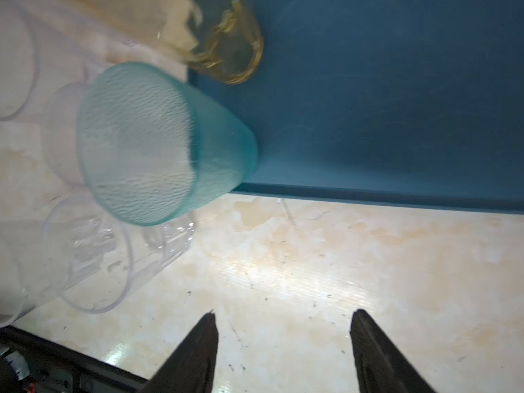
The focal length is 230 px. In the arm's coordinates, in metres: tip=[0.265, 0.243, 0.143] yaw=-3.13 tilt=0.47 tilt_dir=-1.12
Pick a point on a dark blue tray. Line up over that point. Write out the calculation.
Dark blue tray: at (444, 101)
Going straight down, the gripper lands at: (315, 244)
Error right in the image ≈ 0.107 m
Error up in the image ≈ 0.120 m
Image right, in the arm's axes = (cos(yaw), sin(yaw)) = (cos(-3.13), sin(-3.13)) = (-1.000, -0.012)
Image up, in the arm's axes = (-sin(yaw), cos(yaw)) = (0.012, -1.000)
Move = error right · image right + error up · image up = 0.107 · (-1.000, -0.012) + 0.120 · (0.012, -1.000) = (-0.106, -0.121) m
Goal = tip + move = (0.265, 0.243) + (-0.106, -0.121) = (0.159, 0.122) m
Distance to move = √((-0.106)² + (-0.121)²) = 0.161 m
Lined up already (within 0.02 m)? 0.161 ≥ 0.02, so no
